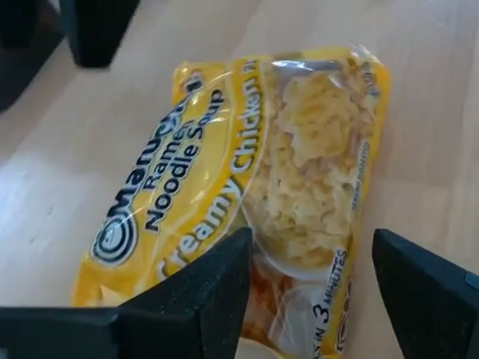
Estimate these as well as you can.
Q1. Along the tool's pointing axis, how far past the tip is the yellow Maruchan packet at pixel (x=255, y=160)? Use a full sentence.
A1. The forward distance from the fingertips along the gripper's axis to the yellow Maruchan packet at pixel (x=255, y=160) is 0.02 metres.

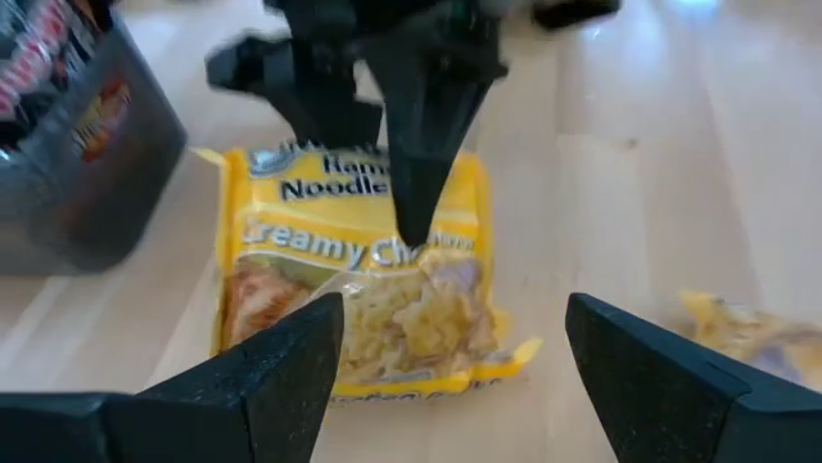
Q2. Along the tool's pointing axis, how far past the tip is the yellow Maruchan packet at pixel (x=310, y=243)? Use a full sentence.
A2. The forward distance from the fingertips along the gripper's axis to the yellow Maruchan packet at pixel (x=310, y=243) is 0.03 metres.

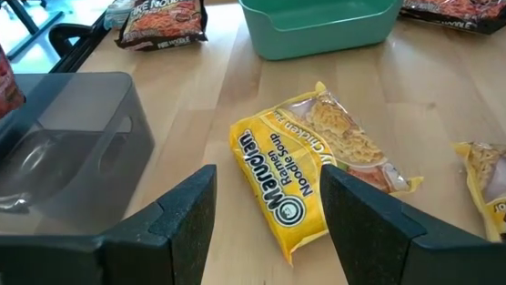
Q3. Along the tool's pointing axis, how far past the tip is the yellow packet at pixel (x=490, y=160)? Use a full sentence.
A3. The forward distance from the fingertips along the gripper's axis to the yellow packet at pixel (x=490, y=160) is 0.10 metres.

